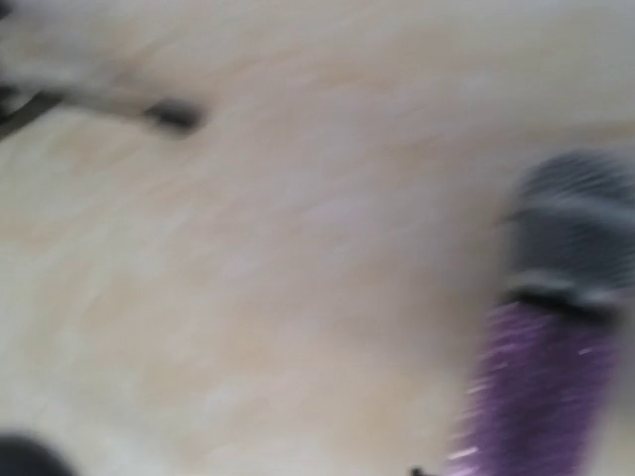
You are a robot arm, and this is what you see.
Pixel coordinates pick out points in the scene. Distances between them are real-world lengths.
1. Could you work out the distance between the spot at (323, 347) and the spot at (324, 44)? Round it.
Approx. 14 cm.
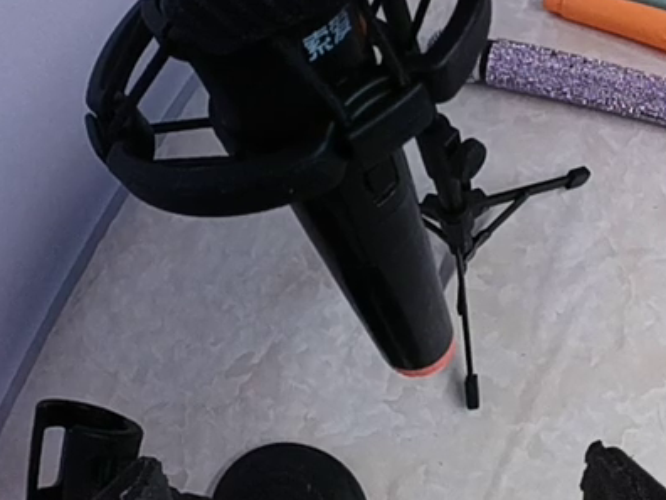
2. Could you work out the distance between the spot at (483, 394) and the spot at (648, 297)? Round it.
Approx. 13 cm.
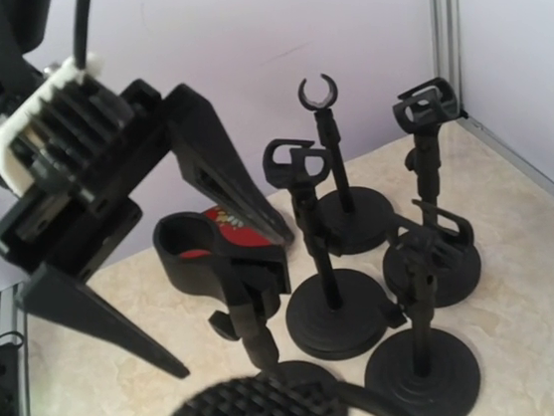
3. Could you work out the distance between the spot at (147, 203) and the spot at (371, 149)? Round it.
Approx. 36 cm.
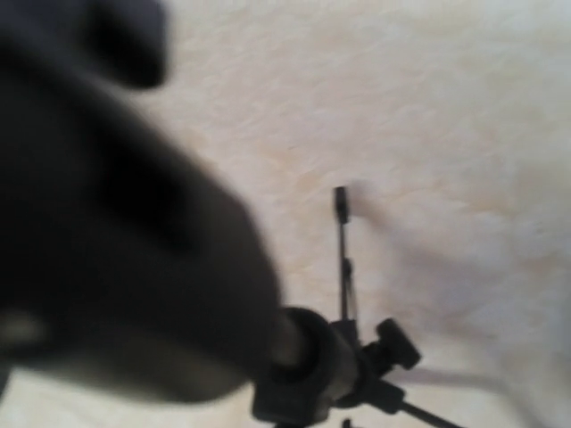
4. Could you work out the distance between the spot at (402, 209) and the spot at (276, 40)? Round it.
Approx. 18 cm.
